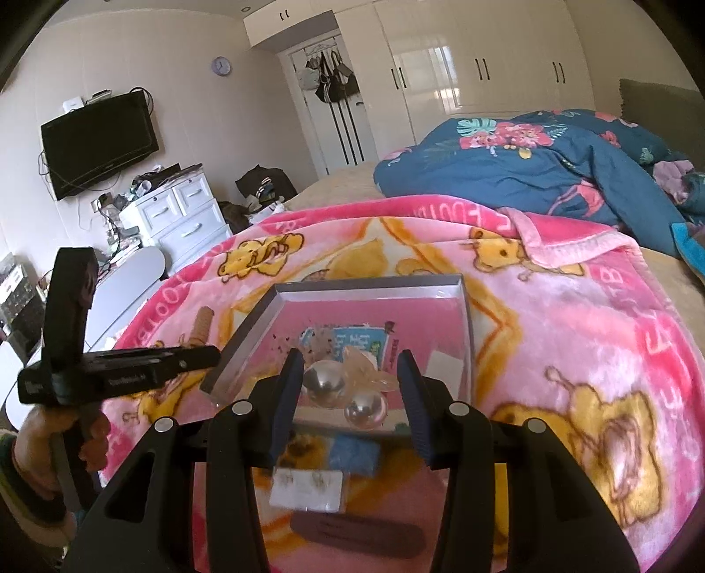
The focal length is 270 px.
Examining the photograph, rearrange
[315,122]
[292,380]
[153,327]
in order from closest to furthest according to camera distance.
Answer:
[292,380]
[153,327]
[315,122]

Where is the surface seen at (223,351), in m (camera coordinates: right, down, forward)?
(-0.171, 0.084, 0.330)

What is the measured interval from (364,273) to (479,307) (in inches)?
8.38

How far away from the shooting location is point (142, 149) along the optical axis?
1.122 m

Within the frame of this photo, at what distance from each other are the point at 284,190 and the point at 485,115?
1.958 meters

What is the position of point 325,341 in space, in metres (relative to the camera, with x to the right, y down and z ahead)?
(-0.029, 0.061, 0.311)

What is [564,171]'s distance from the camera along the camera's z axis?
395 millimetres

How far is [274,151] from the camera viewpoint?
254.0 centimetres

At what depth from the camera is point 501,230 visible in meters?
0.433

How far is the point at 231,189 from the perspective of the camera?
204.1 centimetres

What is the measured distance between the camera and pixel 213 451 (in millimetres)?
54

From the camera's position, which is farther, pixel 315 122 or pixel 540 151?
pixel 315 122

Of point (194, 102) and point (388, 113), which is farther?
point (388, 113)

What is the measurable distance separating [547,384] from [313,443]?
245 millimetres

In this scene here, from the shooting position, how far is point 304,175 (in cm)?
310.6

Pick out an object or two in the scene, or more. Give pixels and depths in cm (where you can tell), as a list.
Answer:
- earring card (306, 487): 18.1 cm
- brown hair clip (357, 536)
- pink bear blanket (573, 335): 23.4 cm
- pearl clip (328, 381)
- blue floral duvet (529, 172): 41.9 cm
- coil (204, 326): 44.9 cm

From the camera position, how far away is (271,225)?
0.741 meters

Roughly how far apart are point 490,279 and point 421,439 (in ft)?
1.155
